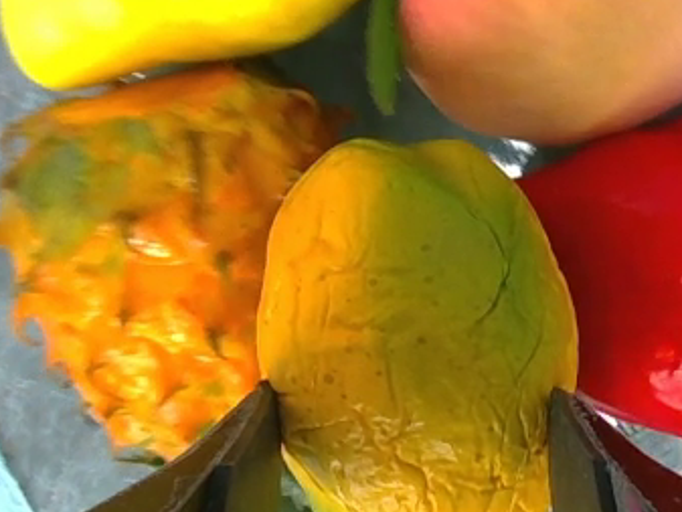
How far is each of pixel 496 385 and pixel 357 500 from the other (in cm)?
3.2

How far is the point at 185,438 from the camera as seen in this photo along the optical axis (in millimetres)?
201

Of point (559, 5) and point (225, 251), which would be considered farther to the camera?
point (225, 251)

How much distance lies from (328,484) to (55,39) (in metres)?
0.151

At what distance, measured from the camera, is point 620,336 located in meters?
0.164

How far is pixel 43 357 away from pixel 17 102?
121 millimetres

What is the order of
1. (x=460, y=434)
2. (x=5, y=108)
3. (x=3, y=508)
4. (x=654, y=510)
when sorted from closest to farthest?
(x=654, y=510) < (x=460, y=434) < (x=5, y=108) < (x=3, y=508)

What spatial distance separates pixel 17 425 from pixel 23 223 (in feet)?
0.805

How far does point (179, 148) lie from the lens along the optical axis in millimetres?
185

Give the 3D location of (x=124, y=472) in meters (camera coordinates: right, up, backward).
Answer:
(-0.104, -0.106, -0.392)

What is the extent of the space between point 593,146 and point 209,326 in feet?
0.316

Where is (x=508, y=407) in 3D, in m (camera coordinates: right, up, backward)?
(0.030, -0.027, -0.138)

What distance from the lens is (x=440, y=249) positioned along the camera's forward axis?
0.141m

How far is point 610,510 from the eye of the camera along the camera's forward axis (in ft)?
0.276

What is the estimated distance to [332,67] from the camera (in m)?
0.235

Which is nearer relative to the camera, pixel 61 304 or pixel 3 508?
pixel 61 304

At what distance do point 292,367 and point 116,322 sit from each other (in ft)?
0.196

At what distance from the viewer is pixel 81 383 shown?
0.679 ft

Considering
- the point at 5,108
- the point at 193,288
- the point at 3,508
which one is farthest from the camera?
the point at 3,508

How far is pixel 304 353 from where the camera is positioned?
0.144m

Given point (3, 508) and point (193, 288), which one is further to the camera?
point (3, 508)

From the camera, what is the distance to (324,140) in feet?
0.679

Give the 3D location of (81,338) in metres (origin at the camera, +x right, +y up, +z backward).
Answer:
(-0.061, -0.020, -0.195)
